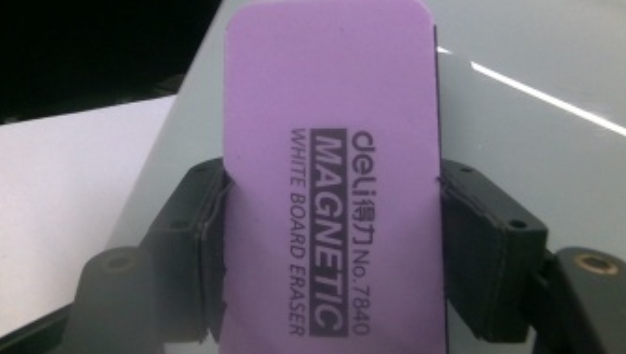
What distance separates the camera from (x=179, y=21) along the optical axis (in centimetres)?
111.3

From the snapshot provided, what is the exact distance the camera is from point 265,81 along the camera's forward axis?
8.6cm

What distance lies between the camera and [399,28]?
8.4 centimetres

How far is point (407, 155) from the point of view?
8.4 centimetres

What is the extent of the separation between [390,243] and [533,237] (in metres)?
0.026

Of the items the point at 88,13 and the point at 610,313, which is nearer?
the point at 610,313

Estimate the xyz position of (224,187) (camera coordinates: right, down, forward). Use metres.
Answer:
(-0.019, 0.002, 0.085)

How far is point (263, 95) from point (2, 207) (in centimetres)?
34.9

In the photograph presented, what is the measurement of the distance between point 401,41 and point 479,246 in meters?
0.043

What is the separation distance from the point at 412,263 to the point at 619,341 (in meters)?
0.036

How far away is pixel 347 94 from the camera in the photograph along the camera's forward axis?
85 mm

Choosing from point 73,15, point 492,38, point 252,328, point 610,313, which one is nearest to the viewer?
point 610,313

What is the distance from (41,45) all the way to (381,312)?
1.074 metres

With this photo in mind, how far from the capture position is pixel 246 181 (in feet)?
0.283

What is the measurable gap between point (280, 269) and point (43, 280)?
0.284 metres

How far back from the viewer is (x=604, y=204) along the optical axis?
116 millimetres

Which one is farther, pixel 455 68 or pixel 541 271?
pixel 455 68

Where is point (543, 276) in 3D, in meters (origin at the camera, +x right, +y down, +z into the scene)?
(0.038, 0.016, 0.069)

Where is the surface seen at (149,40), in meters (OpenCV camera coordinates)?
(-0.449, -0.378, 1.080)

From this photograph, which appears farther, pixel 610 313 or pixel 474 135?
pixel 474 135

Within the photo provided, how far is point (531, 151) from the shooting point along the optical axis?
0.122 meters

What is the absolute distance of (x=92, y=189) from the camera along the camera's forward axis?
36.9 centimetres

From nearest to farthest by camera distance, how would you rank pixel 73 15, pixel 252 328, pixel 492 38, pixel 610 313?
pixel 610 313
pixel 252 328
pixel 492 38
pixel 73 15
